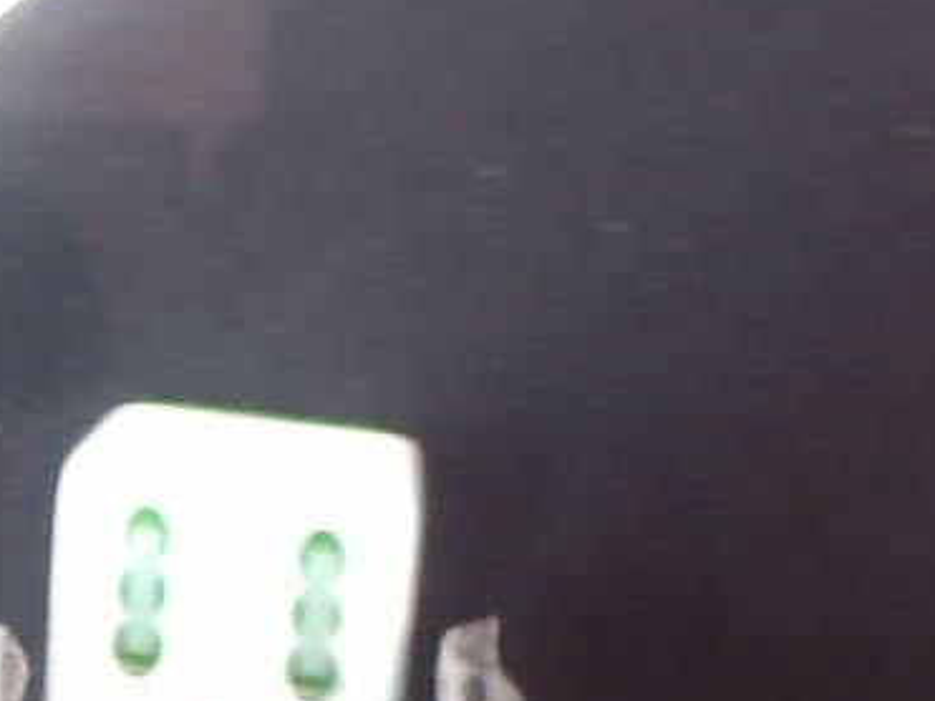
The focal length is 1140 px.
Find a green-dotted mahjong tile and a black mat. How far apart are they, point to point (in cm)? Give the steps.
Green-dotted mahjong tile: pixel (235, 596), depth: about 10.7 cm
Black mat: pixel (633, 132), depth: about 12.0 cm
Offset across the image: about 6.0 cm
Depth offset = 12.0 - 10.7 = 1.3 cm
Distance = sqrt(offset across the image^2 + depth offset^2) = sqrt(6.0^2 + 1.3^2) = 6.1 cm
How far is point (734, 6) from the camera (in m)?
0.12
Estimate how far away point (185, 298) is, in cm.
12.7
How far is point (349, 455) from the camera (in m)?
0.11
